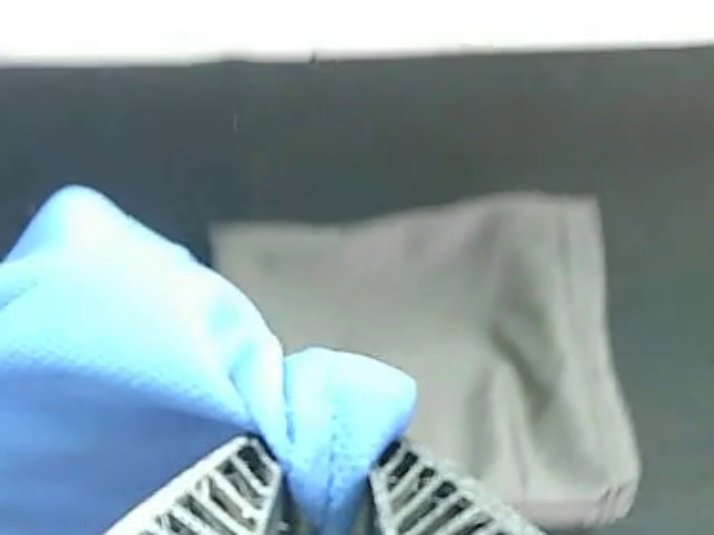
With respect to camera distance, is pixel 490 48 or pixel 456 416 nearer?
pixel 456 416

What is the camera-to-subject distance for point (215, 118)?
0.497m

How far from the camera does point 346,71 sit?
52.8 cm

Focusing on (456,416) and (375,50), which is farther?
(375,50)

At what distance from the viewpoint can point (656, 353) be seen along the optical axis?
448mm

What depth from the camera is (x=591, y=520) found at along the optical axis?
38.9 cm

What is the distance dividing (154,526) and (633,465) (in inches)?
13.81

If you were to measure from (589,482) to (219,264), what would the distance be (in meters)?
0.214

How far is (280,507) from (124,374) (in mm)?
30

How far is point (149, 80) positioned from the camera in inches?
19.88

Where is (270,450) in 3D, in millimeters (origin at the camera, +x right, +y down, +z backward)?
(-13, 27, -124)

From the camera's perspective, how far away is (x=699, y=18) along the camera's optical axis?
1.933ft

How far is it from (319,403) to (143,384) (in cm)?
2.6

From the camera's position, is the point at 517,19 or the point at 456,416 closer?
the point at 456,416

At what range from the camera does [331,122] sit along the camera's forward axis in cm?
50.6

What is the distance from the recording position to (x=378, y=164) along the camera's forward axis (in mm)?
495

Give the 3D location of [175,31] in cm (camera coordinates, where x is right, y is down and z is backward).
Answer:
(-10.9, -14.3, -53.2)

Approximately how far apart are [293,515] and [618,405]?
33.9 cm

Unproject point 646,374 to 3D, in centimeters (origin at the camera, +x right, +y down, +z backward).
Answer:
(15.2, 5.6, -44.1)

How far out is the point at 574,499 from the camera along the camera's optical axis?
384 millimetres

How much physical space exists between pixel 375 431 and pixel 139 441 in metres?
0.037
